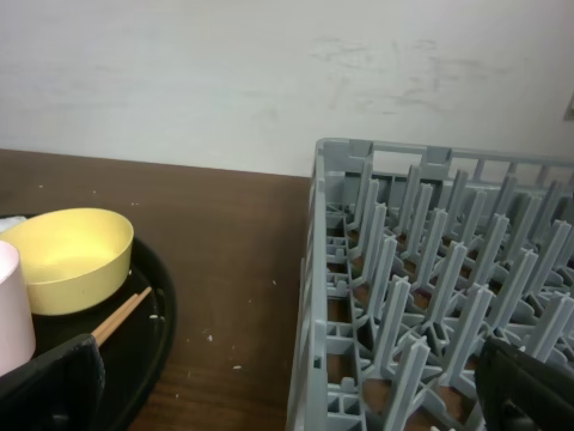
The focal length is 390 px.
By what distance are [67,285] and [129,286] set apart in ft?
0.217

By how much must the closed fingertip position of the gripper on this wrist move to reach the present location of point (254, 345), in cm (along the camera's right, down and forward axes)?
(-2.6, 7.2, 22.3)

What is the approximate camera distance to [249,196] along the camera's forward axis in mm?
556

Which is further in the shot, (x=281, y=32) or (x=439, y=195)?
(x=281, y=32)

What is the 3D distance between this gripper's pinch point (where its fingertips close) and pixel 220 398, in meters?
0.208

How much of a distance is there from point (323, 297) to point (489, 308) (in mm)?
194

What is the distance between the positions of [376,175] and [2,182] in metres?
0.524

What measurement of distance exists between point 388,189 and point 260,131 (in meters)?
0.222

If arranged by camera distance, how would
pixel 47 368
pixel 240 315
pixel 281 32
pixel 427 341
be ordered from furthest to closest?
pixel 281 32, pixel 240 315, pixel 427 341, pixel 47 368

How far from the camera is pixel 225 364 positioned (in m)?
0.299

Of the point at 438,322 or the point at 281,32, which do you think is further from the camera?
the point at 281,32

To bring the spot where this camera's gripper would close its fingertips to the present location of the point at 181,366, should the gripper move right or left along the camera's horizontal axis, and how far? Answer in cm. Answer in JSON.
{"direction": "left", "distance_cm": 8.0}

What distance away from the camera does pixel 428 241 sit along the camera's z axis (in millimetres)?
355

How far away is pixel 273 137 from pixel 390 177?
202mm

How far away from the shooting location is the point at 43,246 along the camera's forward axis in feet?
1.232

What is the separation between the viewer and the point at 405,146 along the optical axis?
1.557 feet

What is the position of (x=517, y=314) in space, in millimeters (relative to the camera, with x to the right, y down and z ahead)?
(207, 89, 349)

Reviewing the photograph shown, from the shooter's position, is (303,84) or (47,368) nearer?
(47,368)

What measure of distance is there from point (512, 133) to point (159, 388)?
0.566m

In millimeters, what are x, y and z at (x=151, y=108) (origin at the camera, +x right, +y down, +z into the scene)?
(-211, -167, 601)

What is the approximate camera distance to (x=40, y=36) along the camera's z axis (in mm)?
565

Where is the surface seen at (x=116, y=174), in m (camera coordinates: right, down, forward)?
(-0.263, -0.064, 0.596)

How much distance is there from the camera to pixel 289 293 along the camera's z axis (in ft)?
1.235

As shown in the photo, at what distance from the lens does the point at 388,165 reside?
21.87 inches

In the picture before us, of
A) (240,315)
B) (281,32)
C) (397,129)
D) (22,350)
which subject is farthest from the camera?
(397,129)

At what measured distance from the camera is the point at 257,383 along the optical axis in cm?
28.6

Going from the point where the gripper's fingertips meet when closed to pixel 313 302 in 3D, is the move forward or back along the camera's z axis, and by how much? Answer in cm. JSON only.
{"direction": "forward", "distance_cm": 12.2}
